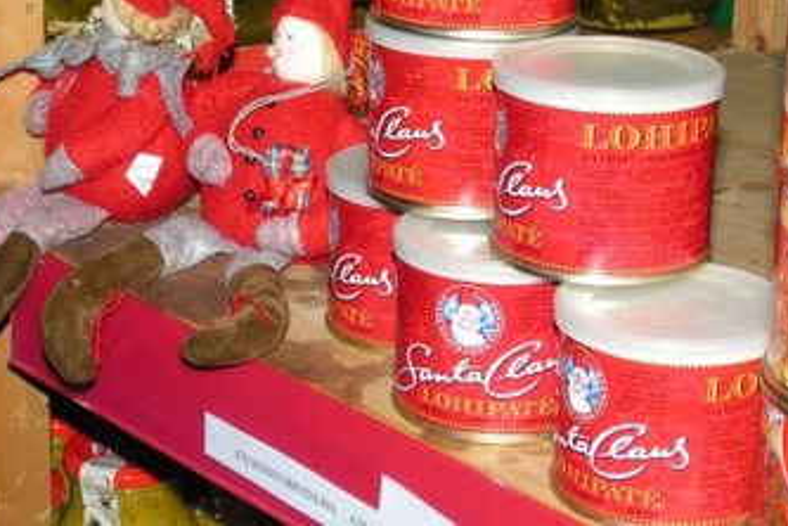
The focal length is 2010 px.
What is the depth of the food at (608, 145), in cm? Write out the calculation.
Opposite edges: (608, 36), (608, 283)
Actual span ≈ 8.2 cm
Span in the image = 283 - 36 = 247 px
Distance = focal length * actual span / span in the image = 2010 * 8.2 / 247 = 66.7 cm
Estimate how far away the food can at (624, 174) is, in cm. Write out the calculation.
Opposite edges: (609, 36), (609, 283)
Actual span ≈ 8.2 cm
Span in the image = 283 - 36 = 247 px
Distance = focal length * actual span / span in the image = 2010 * 8.2 / 247 = 66.7 cm
